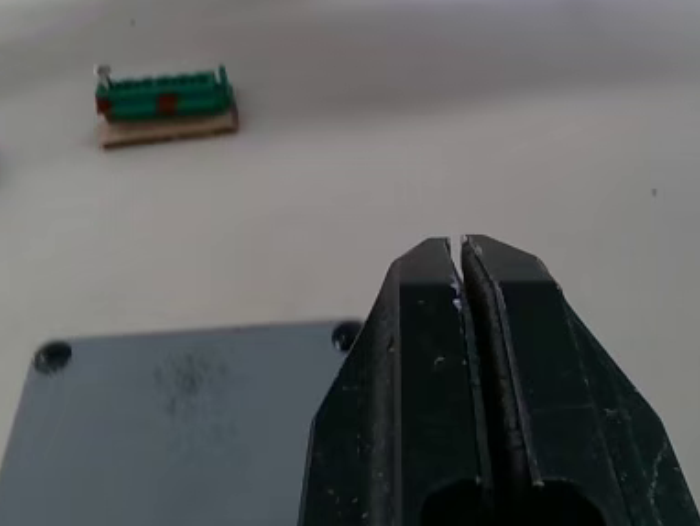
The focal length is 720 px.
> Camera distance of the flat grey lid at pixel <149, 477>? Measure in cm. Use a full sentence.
From the viewpoint of this photo, the flat grey lid at pixel <149, 477> is 13.4 centimeters away.
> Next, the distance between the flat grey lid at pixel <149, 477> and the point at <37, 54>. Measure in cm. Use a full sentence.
Between the flat grey lid at pixel <149, 477> and the point at <37, 54>, the distance is 22.4 centimeters.
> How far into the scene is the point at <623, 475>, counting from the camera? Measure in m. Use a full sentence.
The point at <623, 475> lies at roughly 0.061 meters from the camera.
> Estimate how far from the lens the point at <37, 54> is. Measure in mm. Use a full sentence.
The point at <37, 54> appears at a camera distance of 295 millimeters.
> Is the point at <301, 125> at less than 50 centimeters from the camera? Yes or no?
Yes.
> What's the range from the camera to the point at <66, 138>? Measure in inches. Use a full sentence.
The point at <66, 138> appears at a camera distance of 10.5 inches.
